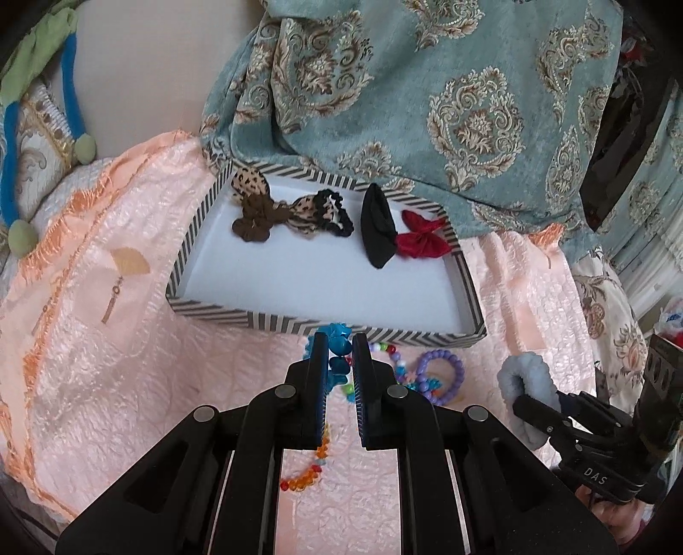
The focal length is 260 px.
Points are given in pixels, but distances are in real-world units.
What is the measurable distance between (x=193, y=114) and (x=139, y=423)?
511mm

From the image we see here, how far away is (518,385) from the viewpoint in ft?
0.505

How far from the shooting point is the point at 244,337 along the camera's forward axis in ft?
0.751

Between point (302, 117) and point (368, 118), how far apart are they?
107 mm

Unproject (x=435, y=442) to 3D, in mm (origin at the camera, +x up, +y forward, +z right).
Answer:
(-40, 53, 24)

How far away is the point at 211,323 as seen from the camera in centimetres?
22.7

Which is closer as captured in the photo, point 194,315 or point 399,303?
point 194,315

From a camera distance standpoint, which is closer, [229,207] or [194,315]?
[194,315]

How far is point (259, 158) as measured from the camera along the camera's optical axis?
380 millimetres

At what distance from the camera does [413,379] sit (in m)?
0.237

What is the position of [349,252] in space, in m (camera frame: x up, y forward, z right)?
(0.034, 0.321, 0.014)

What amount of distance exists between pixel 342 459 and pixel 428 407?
0.539 ft

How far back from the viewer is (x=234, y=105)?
31.9 cm

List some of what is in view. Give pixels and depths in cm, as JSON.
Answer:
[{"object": "striped tray", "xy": [214, 314], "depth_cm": 20.9}]

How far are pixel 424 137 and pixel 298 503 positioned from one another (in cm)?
51.0

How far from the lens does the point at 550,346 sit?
1.036 ft

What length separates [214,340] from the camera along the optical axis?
21.9 cm

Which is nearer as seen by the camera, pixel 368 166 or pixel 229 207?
pixel 229 207
